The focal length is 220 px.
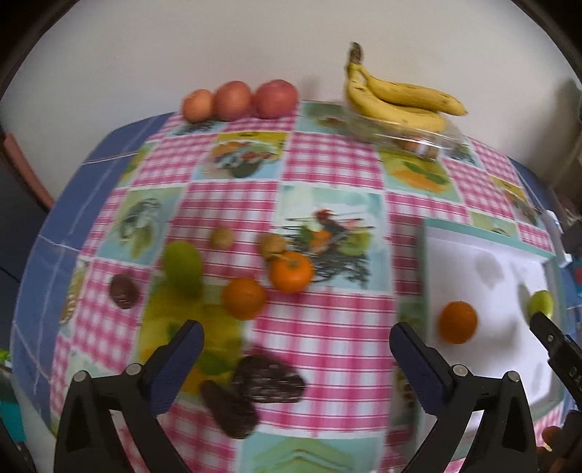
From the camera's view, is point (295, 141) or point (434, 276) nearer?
point (434, 276)

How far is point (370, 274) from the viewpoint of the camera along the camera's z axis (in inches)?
7.87

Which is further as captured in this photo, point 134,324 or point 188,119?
point 188,119

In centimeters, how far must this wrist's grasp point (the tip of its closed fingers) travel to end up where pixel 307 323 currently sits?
5.7

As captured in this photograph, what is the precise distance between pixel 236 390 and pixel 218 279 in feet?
0.341

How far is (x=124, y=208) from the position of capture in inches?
9.91

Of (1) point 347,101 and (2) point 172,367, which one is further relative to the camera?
(1) point 347,101

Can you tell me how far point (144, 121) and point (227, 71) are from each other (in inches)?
10.04

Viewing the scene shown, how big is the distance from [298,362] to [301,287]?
0.062 metres

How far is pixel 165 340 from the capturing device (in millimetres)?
173

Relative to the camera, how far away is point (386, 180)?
247 mm

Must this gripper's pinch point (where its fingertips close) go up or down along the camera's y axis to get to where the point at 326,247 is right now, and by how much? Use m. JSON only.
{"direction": "up", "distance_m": 0.043}

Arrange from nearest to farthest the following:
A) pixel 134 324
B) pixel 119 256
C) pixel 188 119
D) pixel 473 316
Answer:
1. pixel 473 316
2. pixel 134 324
3. pixel 119 256
4. pixel 188 119

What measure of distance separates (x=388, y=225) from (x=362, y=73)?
228mm

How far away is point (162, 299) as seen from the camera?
0.192 m

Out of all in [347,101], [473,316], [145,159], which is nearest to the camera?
[473,316]

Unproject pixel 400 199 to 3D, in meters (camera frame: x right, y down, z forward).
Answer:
(0.124, -0.066, 0.234)

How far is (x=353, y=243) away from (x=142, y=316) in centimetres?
22.7

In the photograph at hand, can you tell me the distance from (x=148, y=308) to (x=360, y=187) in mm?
267

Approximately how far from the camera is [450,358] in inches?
6.06

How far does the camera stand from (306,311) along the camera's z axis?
0.612 feet

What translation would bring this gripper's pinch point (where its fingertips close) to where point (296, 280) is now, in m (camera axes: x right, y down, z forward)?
(0.002, -0.015, 0.043)

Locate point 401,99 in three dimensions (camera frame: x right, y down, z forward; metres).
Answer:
(0.156, -0.229, 0.240)

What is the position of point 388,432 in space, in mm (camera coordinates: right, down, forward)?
(79, 149, 132)

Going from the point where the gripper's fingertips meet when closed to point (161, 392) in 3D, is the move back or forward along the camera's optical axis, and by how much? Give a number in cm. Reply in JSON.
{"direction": "back", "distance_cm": 7.0}

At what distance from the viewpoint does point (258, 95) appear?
0.298 m

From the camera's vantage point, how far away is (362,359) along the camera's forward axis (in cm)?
16.5
